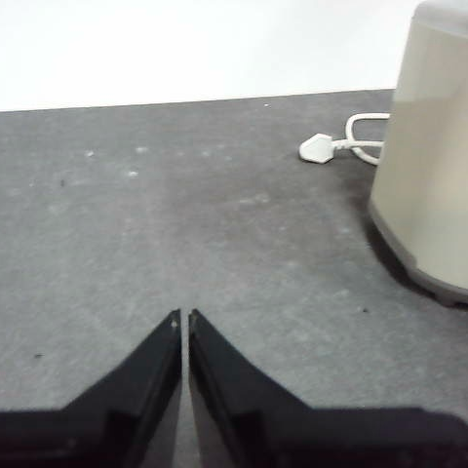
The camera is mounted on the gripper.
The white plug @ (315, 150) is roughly 3.9 cm across.
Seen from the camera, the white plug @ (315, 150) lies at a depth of 52.3 cm.
